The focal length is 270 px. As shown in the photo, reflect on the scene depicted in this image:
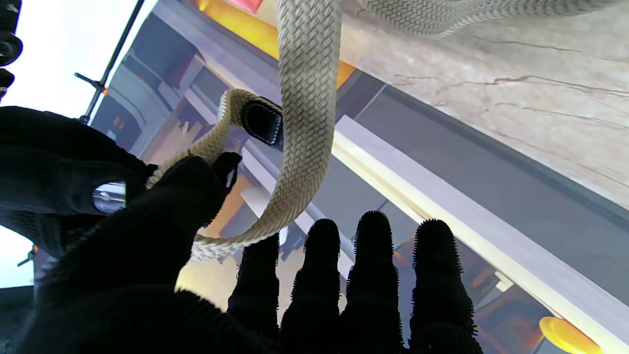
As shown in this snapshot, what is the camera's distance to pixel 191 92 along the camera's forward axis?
0.719 m

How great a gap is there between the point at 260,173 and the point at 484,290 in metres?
0.402

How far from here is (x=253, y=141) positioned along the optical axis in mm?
567

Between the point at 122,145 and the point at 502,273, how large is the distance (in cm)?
96.6

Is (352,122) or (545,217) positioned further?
(352,122)

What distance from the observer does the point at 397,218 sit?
0.392 meters

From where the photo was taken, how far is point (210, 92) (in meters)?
0.683

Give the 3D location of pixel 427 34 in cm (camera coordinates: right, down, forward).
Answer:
(9.1, -11.4, 20.1)

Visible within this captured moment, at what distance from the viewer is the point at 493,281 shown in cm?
32.0

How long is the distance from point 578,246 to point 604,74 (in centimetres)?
22.8

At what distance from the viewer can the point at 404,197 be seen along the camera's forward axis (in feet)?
1.303

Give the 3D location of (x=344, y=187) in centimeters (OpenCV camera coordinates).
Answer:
(6.1, 0.1, 44.5)

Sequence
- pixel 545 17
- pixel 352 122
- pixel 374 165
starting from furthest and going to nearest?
pixel 352 122
pixel 374 165
pixel 545 17

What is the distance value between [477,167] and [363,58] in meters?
0.241

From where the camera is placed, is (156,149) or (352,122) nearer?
(352,122)

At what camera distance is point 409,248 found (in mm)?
373

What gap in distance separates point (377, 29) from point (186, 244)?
1.090ft

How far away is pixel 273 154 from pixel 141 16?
76.4cm

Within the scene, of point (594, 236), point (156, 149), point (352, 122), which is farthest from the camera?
point (156, 149)

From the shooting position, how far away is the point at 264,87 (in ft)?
1.963

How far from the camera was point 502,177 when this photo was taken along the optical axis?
1.151 ft

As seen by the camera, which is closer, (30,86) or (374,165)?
(374,165)

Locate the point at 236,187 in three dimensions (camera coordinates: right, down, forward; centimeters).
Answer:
(-14.6, 0.3, 55.2)
